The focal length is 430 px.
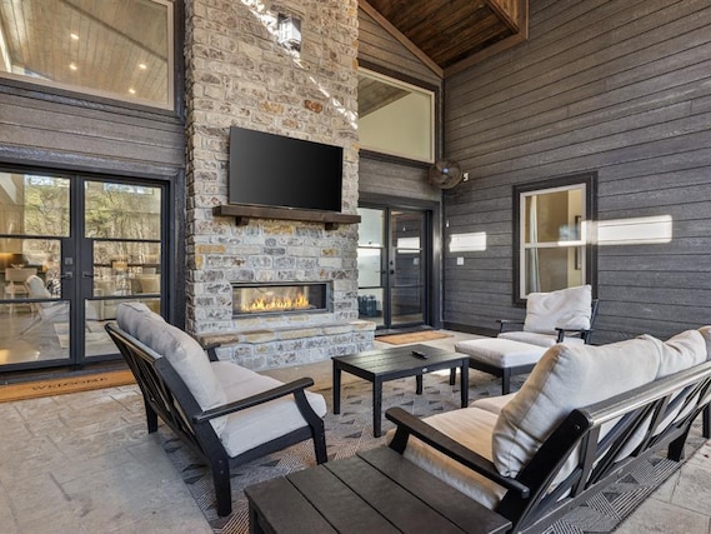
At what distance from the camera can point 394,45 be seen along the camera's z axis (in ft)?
22.0

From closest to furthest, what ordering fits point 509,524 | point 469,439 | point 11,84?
point 509,524
point 469,439
point 11,84

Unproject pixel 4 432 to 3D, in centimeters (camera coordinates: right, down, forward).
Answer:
(-235, 110, 284)

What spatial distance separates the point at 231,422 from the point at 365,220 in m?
4.90

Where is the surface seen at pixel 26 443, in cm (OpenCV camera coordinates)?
(-207, 111, 268)

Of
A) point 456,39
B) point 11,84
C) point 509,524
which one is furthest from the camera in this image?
point 456,39

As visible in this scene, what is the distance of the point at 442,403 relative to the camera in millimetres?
3480

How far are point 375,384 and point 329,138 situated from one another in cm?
355

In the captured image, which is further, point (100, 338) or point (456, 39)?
point (456, 39)

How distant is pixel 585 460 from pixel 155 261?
15.1 ft

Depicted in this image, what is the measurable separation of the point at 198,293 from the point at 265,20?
3.20 m

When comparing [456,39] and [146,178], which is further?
[456,39]

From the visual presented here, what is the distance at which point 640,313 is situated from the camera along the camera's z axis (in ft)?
16.1

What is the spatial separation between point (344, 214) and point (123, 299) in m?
2.68

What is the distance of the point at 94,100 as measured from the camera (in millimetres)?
4278

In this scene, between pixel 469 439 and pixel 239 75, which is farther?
pixel 239 75

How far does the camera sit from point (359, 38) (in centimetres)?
634

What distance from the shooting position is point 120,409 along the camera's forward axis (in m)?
3.29

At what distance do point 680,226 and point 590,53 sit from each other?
7.93 feet

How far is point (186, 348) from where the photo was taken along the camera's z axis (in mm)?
1813

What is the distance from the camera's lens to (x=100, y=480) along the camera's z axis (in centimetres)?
223

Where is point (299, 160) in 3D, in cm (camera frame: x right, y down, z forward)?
(-66, -125, 505)

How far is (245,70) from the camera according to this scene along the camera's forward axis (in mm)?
4781
